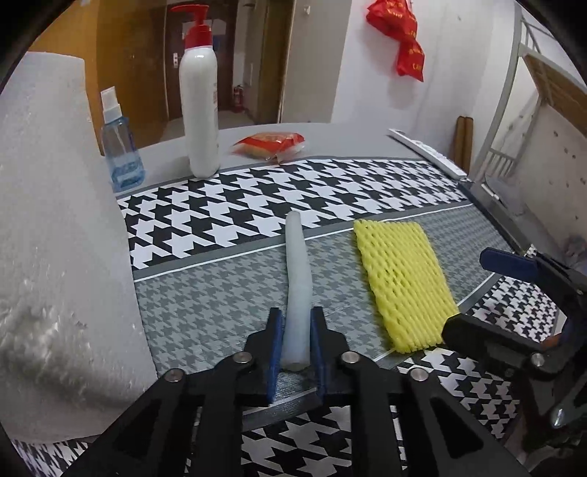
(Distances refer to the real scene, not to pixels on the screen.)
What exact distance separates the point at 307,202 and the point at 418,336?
15.3 cm

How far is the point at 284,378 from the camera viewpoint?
0.364ft

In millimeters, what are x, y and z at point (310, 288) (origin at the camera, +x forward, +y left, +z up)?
(143, -10, -21)

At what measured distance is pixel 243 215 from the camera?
0.631 ft

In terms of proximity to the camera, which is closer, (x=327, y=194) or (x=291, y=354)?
(x=291, y=354)

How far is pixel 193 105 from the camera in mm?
161

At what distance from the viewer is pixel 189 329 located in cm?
12.2

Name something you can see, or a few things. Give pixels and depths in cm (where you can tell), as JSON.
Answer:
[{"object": "white foam rod", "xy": [298, 271], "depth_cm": 14.9}, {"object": "big white foam block", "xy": [54, 238]}, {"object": "yellow foam net sleeve", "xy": [401, 283]}]

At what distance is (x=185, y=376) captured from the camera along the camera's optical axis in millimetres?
66

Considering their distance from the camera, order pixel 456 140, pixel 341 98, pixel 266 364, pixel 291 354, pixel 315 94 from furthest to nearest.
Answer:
pixel 456 140, pixel 315 94, pixel 341 98, pixel 291 354, pixel 266 364

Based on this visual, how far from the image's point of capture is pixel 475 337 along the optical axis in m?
0.068

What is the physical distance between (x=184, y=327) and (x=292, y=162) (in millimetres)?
222

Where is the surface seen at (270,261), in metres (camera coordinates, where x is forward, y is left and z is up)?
(0.163, 0.018, -0.004)

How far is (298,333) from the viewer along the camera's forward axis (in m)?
0.119

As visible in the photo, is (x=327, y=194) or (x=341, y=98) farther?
(x=341, y=98)

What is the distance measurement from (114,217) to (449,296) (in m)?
0.265

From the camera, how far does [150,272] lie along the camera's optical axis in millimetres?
144

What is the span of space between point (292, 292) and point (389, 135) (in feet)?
1.483
